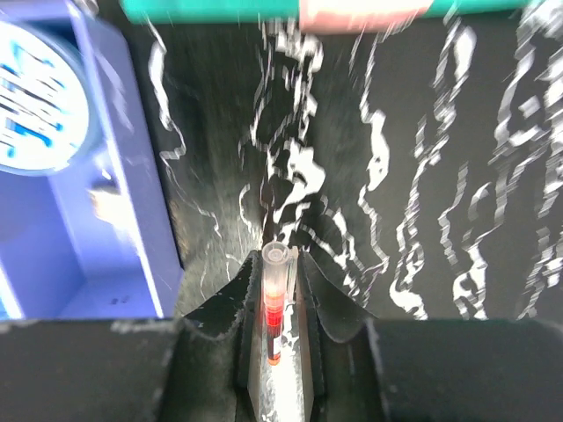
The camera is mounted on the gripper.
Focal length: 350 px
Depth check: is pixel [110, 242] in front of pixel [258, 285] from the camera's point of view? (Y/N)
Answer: N
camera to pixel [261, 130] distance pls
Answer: about 23.3 cm
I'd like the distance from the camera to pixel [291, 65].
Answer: about 22.1 cm
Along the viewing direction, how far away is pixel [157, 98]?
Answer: about 22.1 cm
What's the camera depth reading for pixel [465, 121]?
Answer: about 24.2 cm
